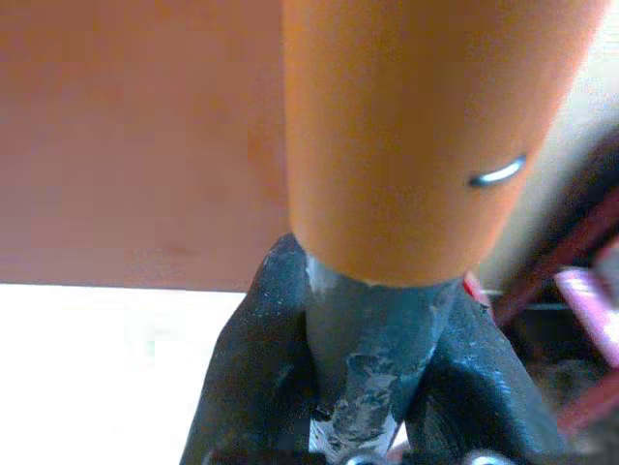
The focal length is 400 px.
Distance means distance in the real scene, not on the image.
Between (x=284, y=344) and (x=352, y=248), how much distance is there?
18 millimetres

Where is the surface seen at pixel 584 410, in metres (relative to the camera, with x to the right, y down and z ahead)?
(0.573, 0.373, 0.827)

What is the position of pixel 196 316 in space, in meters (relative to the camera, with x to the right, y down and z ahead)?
(-0.273, 0.193, 0.917)

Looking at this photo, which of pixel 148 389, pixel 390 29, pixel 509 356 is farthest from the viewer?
pixel 148 389

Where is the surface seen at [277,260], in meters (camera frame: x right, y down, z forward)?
(-0.007, 0.005, 0.076)

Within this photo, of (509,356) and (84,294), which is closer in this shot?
(509,356)

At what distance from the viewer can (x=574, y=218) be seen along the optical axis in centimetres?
85.1

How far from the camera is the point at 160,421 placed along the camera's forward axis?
754 mm

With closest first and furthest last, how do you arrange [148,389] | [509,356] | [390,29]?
[390,29] → [509,356] → [148,389]

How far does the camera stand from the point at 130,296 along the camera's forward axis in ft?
2.992

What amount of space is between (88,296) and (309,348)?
977mm

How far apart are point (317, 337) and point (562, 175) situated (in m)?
0.972

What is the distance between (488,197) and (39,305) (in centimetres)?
102.1

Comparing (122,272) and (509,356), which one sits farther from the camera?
(122,272)

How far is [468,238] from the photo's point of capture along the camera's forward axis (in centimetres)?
5.7

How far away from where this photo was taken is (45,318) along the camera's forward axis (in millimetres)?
832

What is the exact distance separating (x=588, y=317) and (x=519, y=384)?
905mm

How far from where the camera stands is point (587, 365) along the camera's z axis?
0.814 metres

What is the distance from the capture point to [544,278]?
86.3 centimetres

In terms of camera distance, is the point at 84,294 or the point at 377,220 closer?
the point at 377,220

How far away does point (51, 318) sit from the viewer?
0.835 m

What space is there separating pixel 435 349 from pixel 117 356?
35.37 inches

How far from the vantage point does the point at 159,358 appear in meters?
0.831
